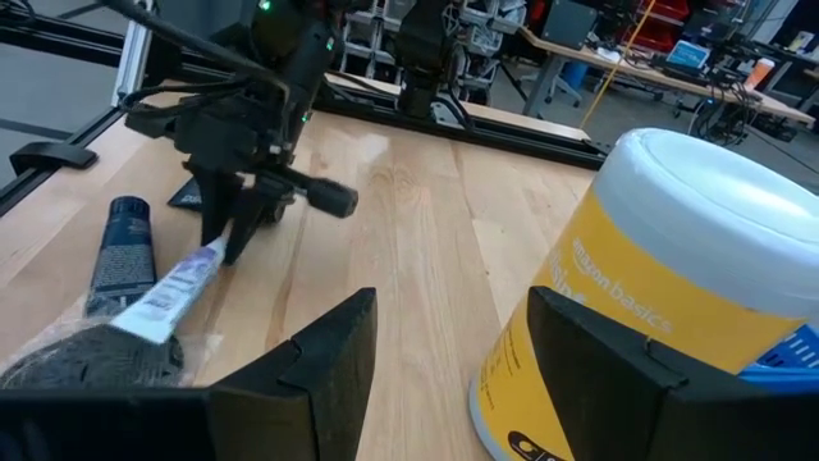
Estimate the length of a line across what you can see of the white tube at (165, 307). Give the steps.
True size ~ 8.5 cm
Opposite edges: (133, 335), (222, 259)
Apparent size = sqrt((222 - 133)**2 + (335 - 259)**2) = 117 px
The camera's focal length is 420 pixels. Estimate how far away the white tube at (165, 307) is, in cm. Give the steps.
Depth = focal length * true size / apparent size = 420 * 8.5 / 117 = 30.5 cm
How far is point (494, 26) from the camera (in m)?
1.997
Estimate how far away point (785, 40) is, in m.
4.250
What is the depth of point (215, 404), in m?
0.035
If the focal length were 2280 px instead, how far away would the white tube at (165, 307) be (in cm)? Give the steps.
Depth = focal length * true size / apparent size = 2280 * 8.5 / 117 = 165.6 cm
